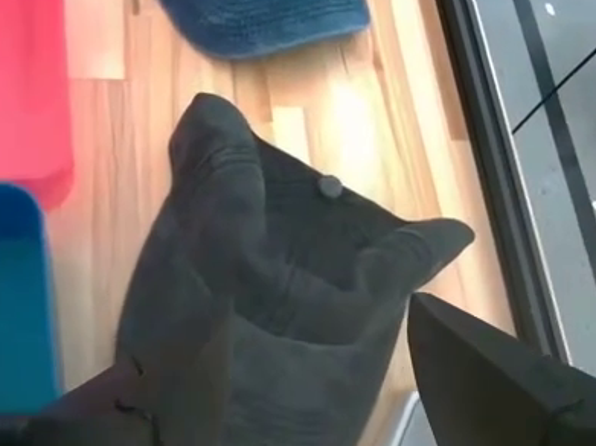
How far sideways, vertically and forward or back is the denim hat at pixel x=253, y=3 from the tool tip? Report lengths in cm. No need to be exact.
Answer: Head 3 centimeters to the left, 8 centimeters up and 28 centimeters forward.
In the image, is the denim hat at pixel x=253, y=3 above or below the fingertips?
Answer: The denim hat at pixel x=253, y=3 appears above the fingertips in the image.
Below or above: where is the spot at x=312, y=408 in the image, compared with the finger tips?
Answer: In the image, the spot at x=312, y=408 is below the finger tips.
